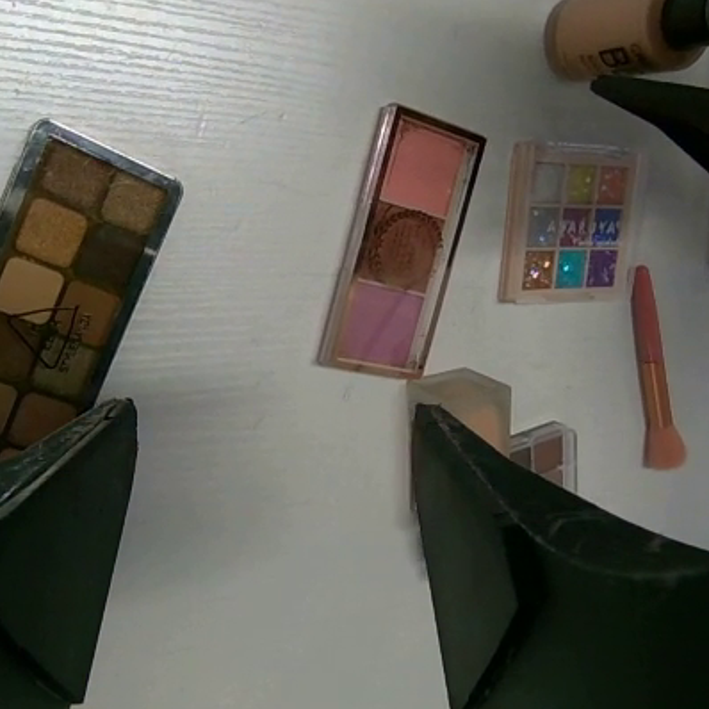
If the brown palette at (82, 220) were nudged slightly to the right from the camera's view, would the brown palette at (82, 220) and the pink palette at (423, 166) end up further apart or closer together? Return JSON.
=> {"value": "closer together"}
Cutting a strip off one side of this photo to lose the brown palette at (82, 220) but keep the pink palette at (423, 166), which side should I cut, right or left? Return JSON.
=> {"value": "left"}
